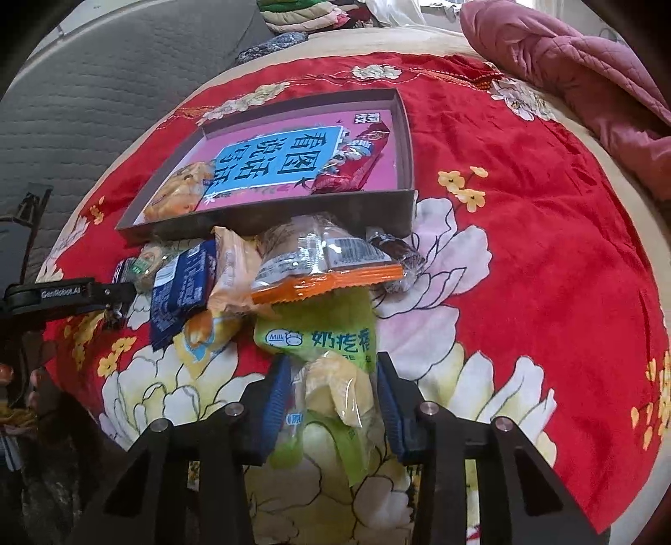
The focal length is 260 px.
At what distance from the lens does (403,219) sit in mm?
155

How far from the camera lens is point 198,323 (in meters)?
0.140

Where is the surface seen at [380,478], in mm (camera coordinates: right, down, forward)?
(22, 86, 96)

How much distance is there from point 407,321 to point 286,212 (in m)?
0.102

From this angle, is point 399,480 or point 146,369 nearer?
point 399,480

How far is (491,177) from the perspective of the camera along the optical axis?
176 millimetres

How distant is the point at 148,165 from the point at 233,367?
0.423m

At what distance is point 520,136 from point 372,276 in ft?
0.969

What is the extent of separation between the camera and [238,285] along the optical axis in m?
0.116

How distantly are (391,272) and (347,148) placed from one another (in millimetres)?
124

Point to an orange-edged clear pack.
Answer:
(323,260)

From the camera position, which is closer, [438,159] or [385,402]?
[385,402]

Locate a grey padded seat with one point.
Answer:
[105,75]

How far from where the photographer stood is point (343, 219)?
162mm

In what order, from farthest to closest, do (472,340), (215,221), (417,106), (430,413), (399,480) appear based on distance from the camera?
(417,106) → (215,221) → (472,340) → (399,480) → (430,413)

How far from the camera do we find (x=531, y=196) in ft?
0.562

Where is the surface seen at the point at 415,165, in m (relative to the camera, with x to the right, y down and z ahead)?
(0.072, -0.110, 0.195)

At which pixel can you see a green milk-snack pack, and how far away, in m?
[331, 360], 0.105 m

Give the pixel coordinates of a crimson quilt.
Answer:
[587,67]

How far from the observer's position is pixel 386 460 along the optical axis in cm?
9.9

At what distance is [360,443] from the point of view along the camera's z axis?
9.5 cm
